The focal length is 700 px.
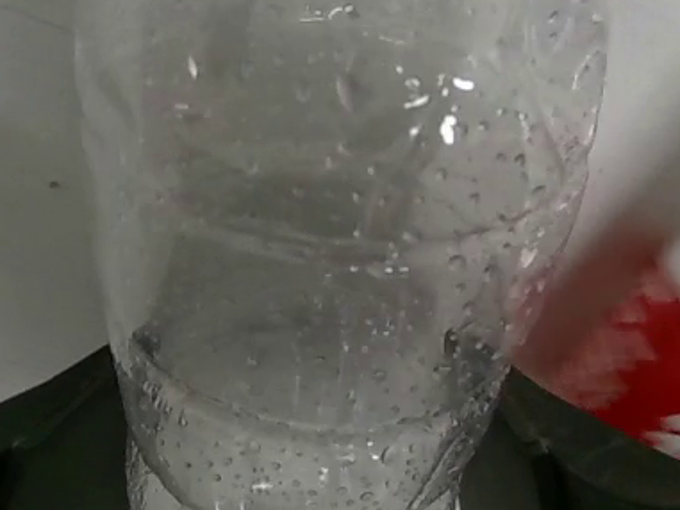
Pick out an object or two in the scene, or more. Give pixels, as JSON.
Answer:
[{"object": "clear plain plastic bottle", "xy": [322, 243]}]

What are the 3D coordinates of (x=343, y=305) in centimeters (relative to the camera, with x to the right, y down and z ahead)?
(0.1, 0.8, 11.7)

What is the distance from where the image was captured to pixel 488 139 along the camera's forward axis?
0.126 meters

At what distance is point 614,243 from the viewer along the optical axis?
0.500 ft

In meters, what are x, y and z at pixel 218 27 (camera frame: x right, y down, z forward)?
(-0.019, -0.035, 0.108)

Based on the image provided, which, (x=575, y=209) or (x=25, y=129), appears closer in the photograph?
(x=25, y=129)

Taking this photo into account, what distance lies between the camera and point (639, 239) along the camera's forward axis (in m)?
0.153

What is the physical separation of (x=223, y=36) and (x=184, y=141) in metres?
0.018

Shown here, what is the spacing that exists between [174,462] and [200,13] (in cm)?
7.2

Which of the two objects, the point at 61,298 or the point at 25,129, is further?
the point at 61,298

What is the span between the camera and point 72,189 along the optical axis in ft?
0.408

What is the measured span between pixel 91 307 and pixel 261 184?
5.1 cm

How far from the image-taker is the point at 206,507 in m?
0.115

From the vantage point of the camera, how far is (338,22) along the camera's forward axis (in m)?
0.109

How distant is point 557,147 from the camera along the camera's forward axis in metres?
0.133

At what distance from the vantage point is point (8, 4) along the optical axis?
103mm

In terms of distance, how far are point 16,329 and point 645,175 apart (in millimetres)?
132
